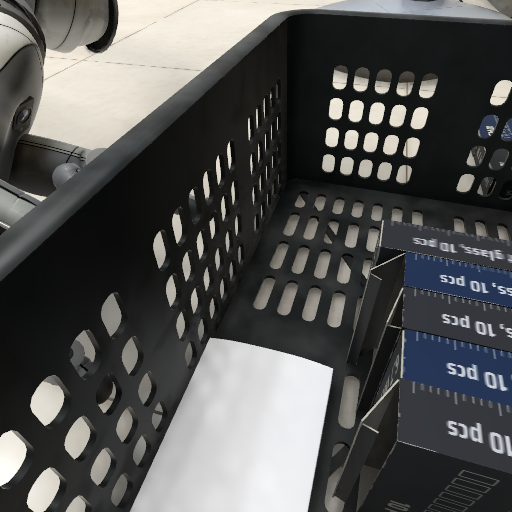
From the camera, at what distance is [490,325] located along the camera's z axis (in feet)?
0.570

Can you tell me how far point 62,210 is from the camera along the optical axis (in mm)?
124

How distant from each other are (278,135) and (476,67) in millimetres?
168

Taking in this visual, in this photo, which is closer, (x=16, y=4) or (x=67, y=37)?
(x=16, y=4)

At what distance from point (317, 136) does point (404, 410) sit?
30.4cm

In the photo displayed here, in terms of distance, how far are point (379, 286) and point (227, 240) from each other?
185 millimetres

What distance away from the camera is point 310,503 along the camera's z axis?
201 mm

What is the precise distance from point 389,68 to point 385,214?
0.128m

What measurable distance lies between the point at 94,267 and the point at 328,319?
196mm

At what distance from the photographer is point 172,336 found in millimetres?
211

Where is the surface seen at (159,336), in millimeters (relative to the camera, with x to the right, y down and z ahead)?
(-48, 40, 196)

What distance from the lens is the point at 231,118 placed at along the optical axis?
0.240 meters

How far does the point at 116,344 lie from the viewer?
16.0 centimetres

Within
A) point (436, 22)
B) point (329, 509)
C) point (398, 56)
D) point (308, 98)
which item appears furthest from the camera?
point (308, 98)

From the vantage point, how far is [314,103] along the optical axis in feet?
1.229

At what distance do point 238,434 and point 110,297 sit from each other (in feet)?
0.521

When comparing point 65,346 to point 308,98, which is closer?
point 65,346

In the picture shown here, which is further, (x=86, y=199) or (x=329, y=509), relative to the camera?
(x=329, y=509)

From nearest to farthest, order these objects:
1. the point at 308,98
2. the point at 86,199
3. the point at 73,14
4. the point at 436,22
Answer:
the point at 86,199 → the point at 73,14 → the point at 436,22 → the point at 308,98

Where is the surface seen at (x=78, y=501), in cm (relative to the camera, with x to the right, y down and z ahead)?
(-9.3, 12.9, 20.7)

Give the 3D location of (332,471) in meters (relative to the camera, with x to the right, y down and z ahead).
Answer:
(0.042, 0.117, 0.215)

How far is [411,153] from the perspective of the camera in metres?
0.480

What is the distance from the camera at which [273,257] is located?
0.345 metres
